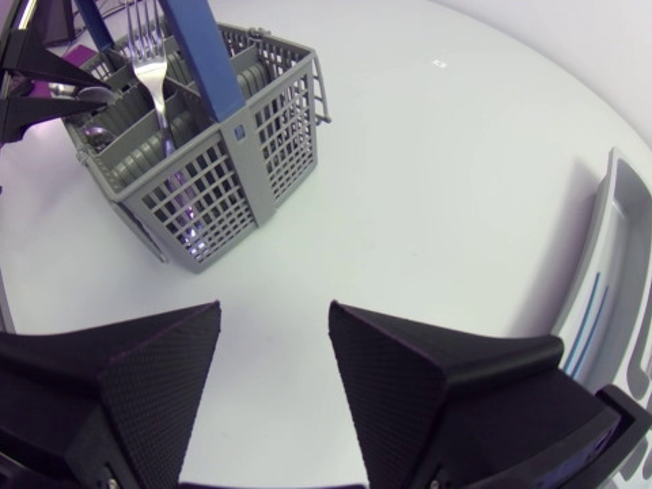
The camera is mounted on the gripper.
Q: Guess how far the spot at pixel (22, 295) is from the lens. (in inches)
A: 8.4 inches
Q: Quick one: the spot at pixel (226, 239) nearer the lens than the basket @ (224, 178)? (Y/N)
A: N
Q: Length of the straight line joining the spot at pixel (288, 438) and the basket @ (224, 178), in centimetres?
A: 17.6 centimetres
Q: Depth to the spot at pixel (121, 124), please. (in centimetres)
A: 18.6 centimetres
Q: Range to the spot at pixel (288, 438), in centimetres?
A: 18.0 centimetres
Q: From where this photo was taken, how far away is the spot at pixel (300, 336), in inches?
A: 8.3 inches
